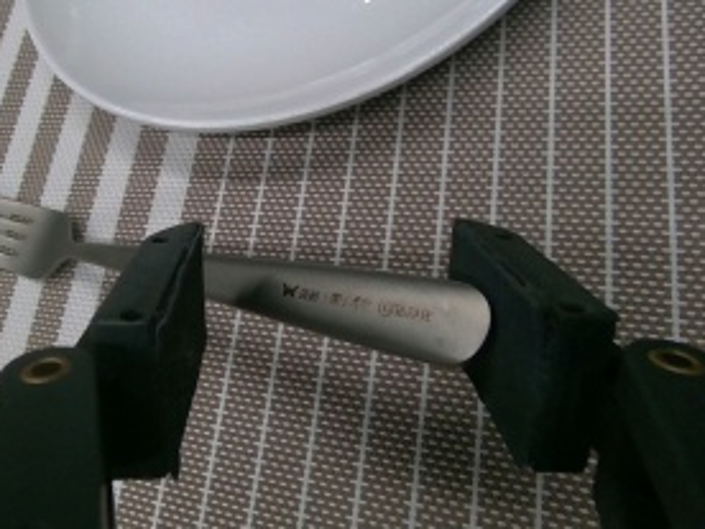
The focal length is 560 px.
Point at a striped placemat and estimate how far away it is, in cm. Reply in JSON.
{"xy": [604, 129], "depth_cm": 14.0}
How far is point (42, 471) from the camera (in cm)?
5.2
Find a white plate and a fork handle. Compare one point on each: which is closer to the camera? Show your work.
White plate: at (226, 24), depth ≈ 18.6 cm
Fork handle: at (417, 318), depth ≈ 8.7 cm
Compare the depths: 8.7 < 18.6
Answer: fork handle
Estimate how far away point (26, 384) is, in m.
0.06
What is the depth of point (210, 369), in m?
0.15
